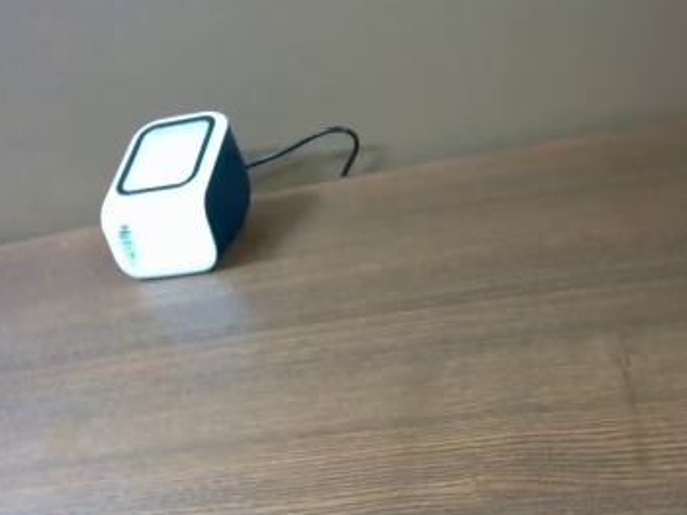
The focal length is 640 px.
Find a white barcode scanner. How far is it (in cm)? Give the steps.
Location: (177, 200)
Edge pixels: (103, 207), (250, 184)
Size in pixels = √((250 − 103)² + (207 − 184)²) = 149 px
True size ≈ 11.4 cm
Depth = focal length × true size / size in pixels = 640 × 11.4 / 149 = 49.0 cm
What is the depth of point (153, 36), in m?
0.536
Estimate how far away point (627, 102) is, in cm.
56.2
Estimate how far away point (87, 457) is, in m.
0.347
